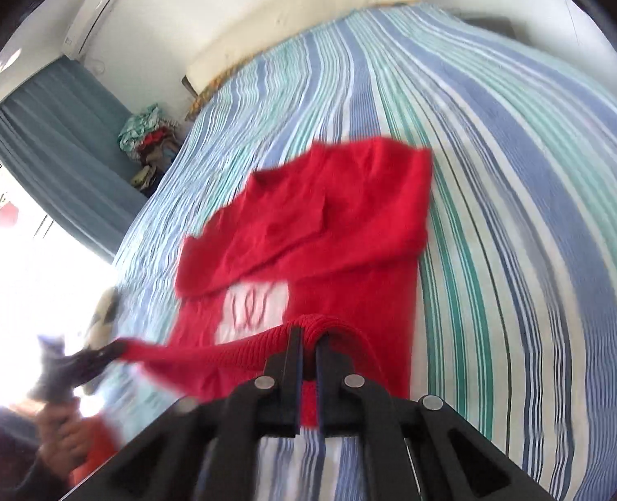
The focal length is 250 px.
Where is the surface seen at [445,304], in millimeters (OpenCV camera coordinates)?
(102, 38, 164)

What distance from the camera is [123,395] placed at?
303mm

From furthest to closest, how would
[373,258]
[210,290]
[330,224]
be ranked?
[210,290]
[330,224]
[373,258]

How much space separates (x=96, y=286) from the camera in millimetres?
1546

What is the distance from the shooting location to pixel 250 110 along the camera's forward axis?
1.03m

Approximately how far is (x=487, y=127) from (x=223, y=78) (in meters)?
1.62

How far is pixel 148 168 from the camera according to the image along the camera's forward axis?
1831 millimetres

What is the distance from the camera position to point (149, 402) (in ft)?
0.85

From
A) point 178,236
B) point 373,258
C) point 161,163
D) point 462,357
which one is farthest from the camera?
point 161,163

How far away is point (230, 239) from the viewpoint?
367 millimetres

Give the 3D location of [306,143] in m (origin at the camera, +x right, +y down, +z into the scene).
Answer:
(-0.004, -0.195, 0.431)

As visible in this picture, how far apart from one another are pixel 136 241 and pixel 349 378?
99.5 cm

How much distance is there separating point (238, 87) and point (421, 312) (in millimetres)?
1521

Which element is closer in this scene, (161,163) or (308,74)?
(308,74)

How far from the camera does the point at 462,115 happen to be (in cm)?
26.3

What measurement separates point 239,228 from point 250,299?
141mm

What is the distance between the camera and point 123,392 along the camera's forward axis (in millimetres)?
308

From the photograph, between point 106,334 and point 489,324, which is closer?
point 489,324

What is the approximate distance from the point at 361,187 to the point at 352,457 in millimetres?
262

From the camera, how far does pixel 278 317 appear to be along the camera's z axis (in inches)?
9.35

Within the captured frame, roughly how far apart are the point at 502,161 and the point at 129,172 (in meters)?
2.52

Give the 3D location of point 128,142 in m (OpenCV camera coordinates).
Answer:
(-1.570, -0.991, 1.660)
